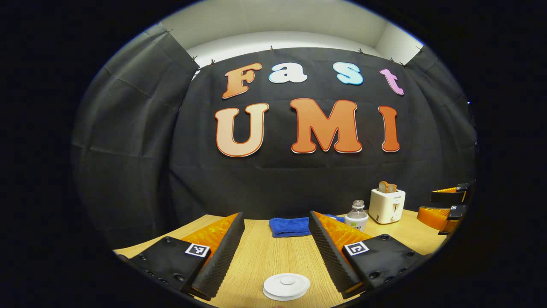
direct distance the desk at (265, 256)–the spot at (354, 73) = 118.4 cm
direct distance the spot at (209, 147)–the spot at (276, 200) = 47.6 cm
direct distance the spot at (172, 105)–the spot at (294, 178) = 88.1 cm
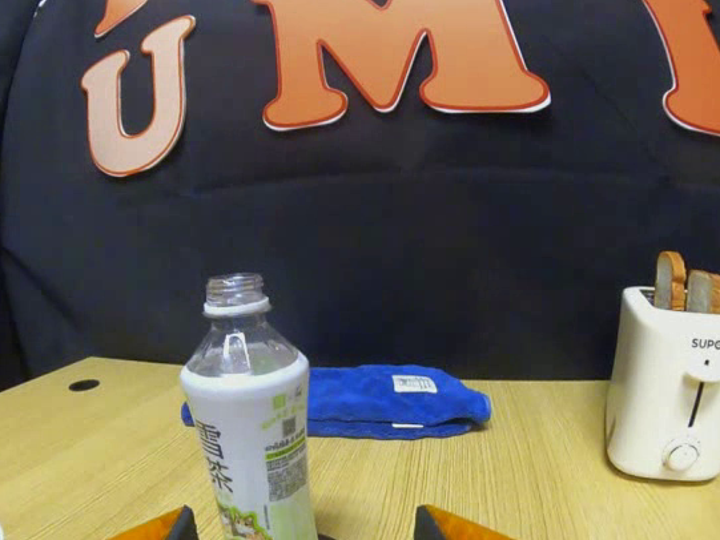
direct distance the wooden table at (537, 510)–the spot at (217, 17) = 80.5 cm
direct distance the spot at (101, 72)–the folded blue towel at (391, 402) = 83.1 cm
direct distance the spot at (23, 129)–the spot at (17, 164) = 10.1 cm
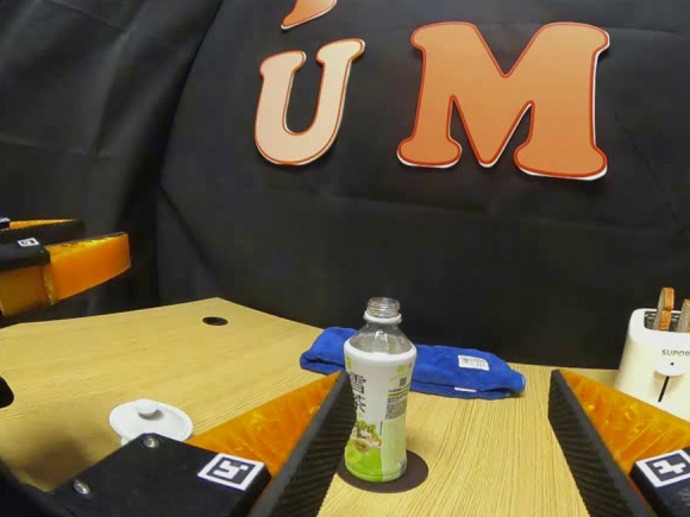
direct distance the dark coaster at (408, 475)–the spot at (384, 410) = 11.8 cm
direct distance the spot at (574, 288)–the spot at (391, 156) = 40.6 cm
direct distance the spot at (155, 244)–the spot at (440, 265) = 82.7 cm
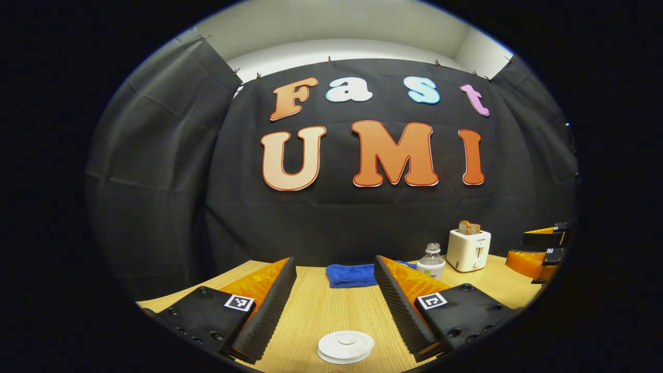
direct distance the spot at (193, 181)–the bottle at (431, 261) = 97.5 cm
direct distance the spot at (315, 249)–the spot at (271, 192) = 33.4 cm
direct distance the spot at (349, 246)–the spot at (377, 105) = 73.7 cm
